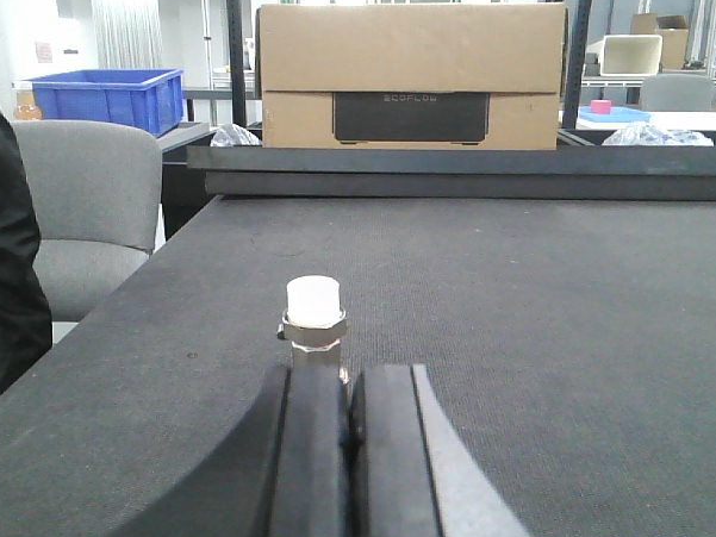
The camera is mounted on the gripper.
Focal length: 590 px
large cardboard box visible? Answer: Yes.
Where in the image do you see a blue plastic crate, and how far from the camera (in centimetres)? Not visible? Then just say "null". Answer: (103, 97), 132.7 centimetres
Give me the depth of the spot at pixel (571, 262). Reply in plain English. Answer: Estimated at 67.9 centimetres.
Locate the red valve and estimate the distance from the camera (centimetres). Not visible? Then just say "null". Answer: null
